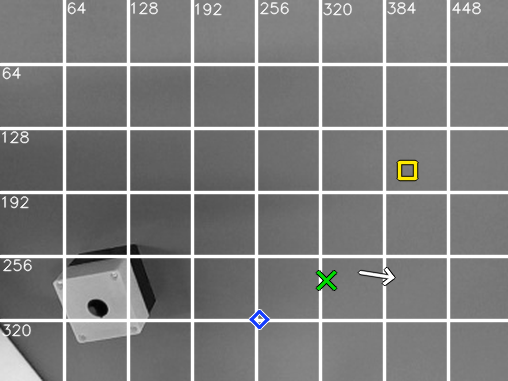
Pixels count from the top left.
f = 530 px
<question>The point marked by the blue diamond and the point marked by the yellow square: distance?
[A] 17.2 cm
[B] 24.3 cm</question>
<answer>[B] 24.3 cm</answer>
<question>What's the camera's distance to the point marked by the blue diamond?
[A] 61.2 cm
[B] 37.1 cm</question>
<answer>[A] 61.2 cm</answer>
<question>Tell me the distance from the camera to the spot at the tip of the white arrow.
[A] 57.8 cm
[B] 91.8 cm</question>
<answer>[A] 57.8 cm</answer>
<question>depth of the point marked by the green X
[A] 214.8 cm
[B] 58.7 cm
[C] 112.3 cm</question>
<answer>[B] 58.7 cm</answer>
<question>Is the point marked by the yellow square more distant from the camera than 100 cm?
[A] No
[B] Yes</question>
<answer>[A] No</answer>
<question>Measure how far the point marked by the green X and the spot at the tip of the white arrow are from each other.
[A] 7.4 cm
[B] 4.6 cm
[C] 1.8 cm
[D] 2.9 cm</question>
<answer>[A] 7.4 cm</answer>
